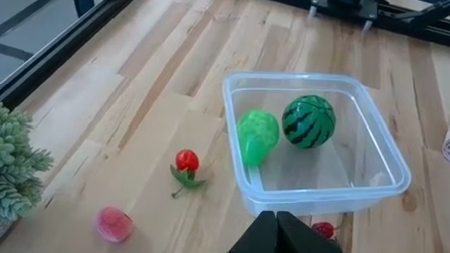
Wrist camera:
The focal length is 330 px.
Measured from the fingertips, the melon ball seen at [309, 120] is 265 millimetres away.
